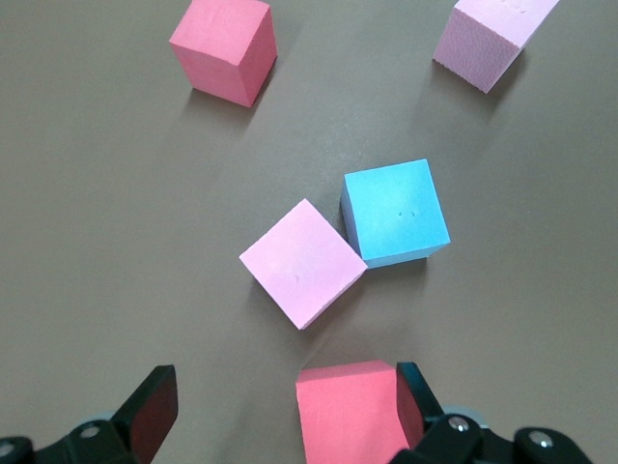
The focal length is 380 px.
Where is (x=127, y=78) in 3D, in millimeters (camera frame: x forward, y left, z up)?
(346, 171, 144)

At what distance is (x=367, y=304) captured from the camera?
29.3 centimetres

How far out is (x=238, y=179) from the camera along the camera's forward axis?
32.1 cm

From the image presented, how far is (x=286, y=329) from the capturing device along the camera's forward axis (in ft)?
0.96

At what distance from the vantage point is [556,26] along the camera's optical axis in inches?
13.63

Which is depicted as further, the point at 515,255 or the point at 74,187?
the point at 74,187

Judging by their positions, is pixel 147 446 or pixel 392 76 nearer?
pixel 147 446

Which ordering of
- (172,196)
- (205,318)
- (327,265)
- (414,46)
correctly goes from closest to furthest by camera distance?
(327,265)
(205,318)
(172,196)
(414,46)

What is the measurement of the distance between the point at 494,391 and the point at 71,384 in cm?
32.3

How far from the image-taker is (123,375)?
0.29 m

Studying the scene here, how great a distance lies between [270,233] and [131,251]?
137 mm

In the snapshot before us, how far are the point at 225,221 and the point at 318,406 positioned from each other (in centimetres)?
16.2

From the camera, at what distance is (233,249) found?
0.31m

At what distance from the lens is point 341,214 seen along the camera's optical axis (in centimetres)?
31.1

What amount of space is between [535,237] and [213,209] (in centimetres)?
26.6

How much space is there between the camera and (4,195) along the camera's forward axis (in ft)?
1.06

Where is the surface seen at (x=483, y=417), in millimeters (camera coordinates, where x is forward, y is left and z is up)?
(272, -126, -135)

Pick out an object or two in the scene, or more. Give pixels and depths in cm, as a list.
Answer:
- pink cube (301, 275): 24.2 cm
- red cube (352, 411): 22.5 cm
- light blue cube (396, 212): 24.9 cm
